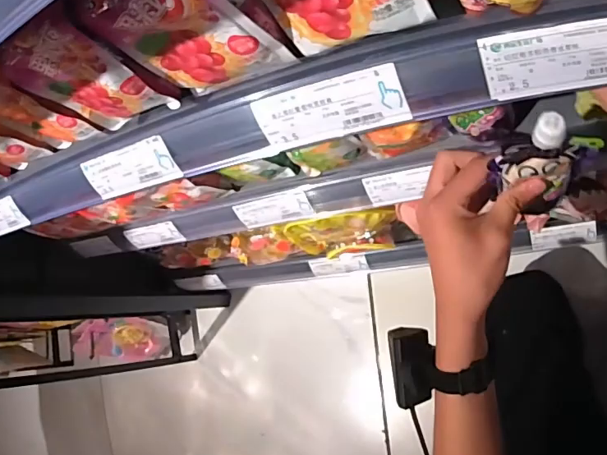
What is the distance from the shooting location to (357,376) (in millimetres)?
950

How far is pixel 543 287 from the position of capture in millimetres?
642

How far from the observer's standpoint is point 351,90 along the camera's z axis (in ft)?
0.966

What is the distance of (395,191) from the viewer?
0.524 m

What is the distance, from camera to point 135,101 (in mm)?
315

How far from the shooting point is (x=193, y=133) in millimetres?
355

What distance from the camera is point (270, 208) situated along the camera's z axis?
589 millimetres

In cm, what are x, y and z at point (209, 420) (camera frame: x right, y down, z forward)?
(-23.4, 44.9, 111.7)

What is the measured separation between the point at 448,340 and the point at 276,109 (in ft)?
0.722

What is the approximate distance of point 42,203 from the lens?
453 millimetres

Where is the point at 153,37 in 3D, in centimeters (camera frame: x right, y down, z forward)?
(-8.7, -10.5, 26.1)

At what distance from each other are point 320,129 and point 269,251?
0.517 metres

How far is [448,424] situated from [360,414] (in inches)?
22.83

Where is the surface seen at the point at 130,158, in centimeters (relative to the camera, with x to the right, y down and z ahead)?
(-13.7, -5.3, 37.7)

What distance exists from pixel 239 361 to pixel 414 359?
0.741 m

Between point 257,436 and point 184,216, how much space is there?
24.66 inches

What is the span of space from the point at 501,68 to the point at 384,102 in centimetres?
7.2

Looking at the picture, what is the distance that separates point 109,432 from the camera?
124.6 centimetres
